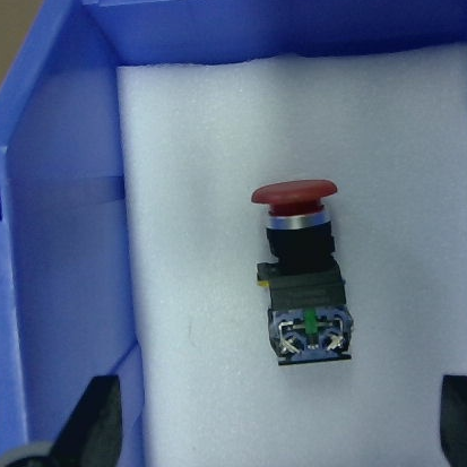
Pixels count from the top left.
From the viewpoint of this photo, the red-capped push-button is 9 in away.
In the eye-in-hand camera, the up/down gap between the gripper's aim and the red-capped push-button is 2 in up.
